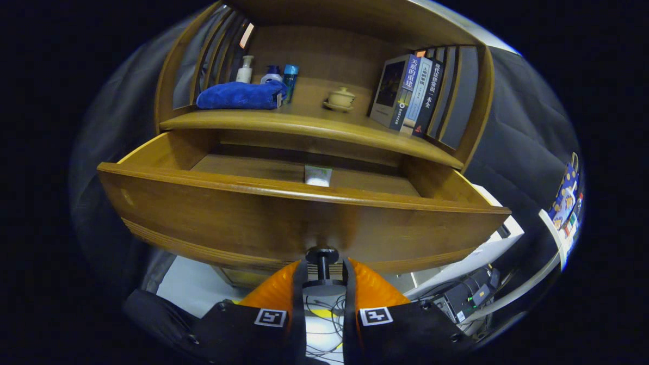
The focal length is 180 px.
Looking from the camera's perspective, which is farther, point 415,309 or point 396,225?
point 396,225

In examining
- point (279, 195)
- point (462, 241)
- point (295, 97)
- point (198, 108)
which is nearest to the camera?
point (279, 195)

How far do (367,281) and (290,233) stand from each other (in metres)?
0.068

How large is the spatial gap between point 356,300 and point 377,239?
0.068 meters

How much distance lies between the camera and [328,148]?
452mm

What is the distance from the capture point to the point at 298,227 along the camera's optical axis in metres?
0.122

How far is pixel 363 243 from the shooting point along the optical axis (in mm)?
138

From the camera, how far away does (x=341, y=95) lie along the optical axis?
0.470 m

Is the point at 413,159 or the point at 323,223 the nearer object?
the point at 323,223

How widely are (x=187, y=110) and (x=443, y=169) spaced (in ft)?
1.746

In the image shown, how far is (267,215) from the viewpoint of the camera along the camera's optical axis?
115 mm

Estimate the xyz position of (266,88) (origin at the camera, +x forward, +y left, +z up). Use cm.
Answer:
(31.0, 12.1, 22.8)

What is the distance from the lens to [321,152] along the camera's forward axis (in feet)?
1.489

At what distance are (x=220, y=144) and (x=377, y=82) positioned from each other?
1.867 ft

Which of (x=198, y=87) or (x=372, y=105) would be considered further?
(x=372, y=105)

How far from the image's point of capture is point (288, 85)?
0.469 metres

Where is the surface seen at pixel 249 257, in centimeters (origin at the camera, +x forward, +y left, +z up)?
(14.2, 7.0, -7.9)

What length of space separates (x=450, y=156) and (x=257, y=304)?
0.416m

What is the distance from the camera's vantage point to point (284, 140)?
43.5 centimetres

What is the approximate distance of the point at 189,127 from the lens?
0.207 metres

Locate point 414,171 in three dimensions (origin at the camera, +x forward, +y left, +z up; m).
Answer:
(0.390, -0.215, 0.033)

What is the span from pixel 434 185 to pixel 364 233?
26.6cm

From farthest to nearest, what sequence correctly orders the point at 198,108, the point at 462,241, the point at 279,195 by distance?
the point at 198,108 → the point at 462,241 → the point at 279,195
